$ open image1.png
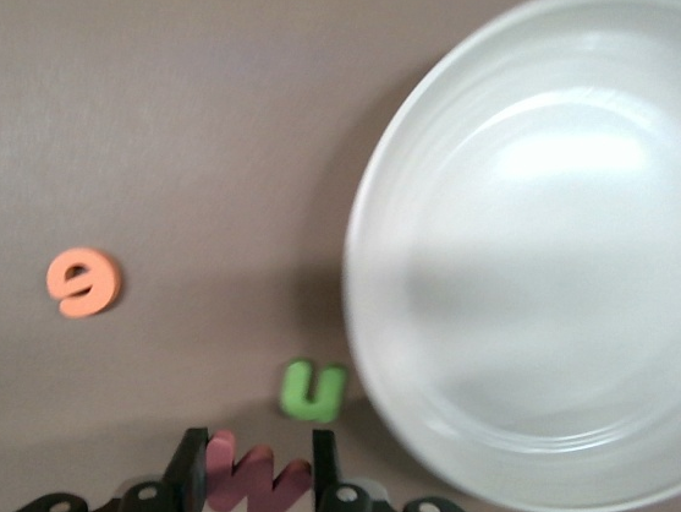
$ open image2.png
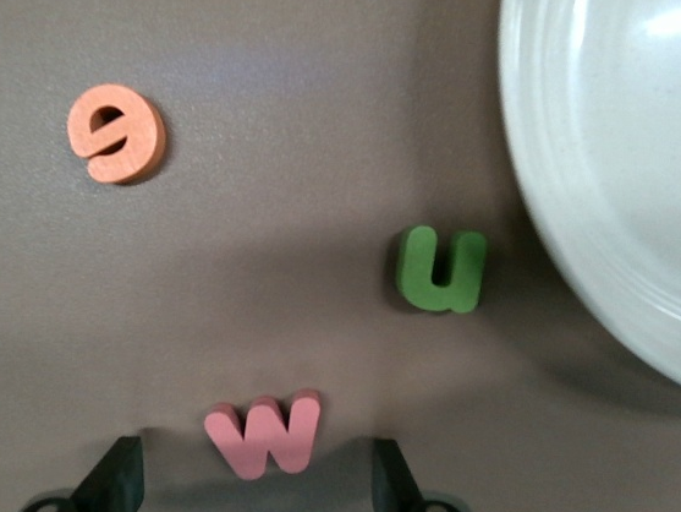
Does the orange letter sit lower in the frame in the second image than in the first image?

no

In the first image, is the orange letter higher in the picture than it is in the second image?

no

